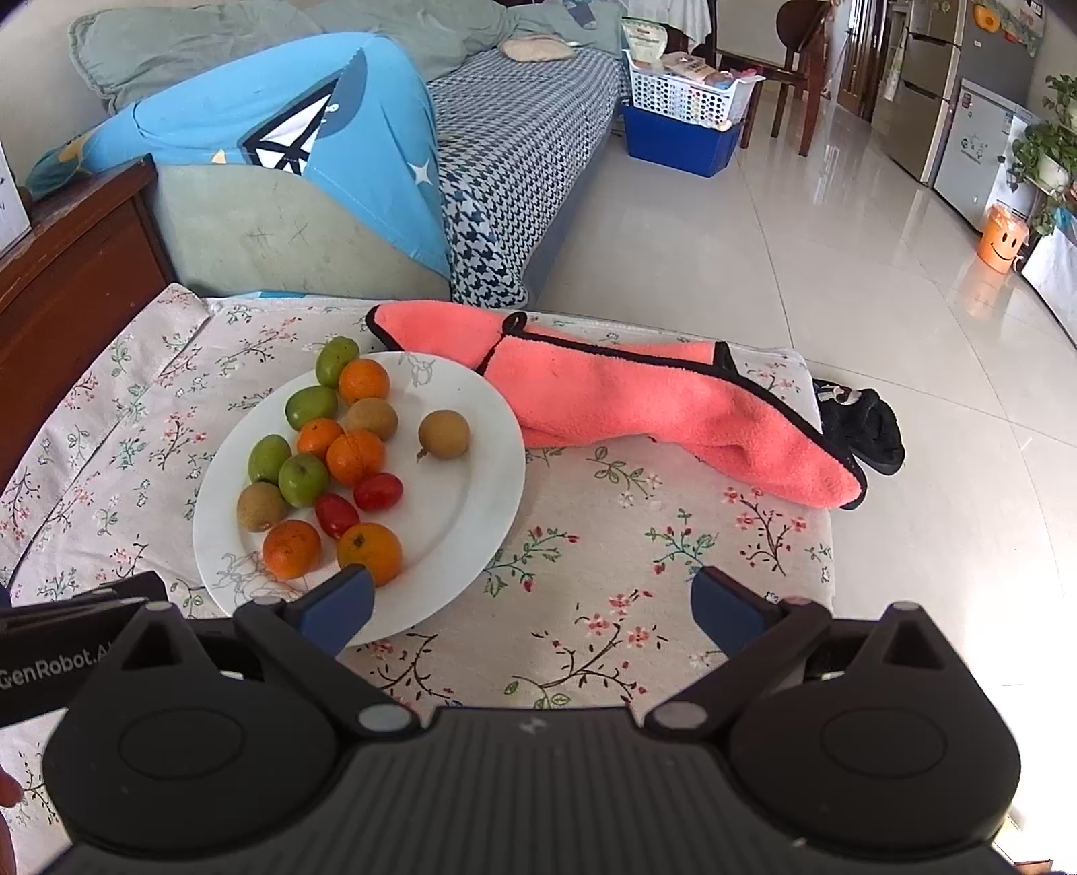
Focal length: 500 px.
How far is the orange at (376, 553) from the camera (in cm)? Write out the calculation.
Actual size ~ 3.1 cm
Edges: (343, 535), (401, 568)
Size in pixels = sqrt((401 - 343)**2 + (568 - 535)**2) = 67 px
Depth = focal length * actual size / size in pixels = 500 * 3.1 / 67 = 23.1 cm
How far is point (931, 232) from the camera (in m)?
1.380
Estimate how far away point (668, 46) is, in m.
1.188
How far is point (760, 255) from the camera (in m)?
1.089
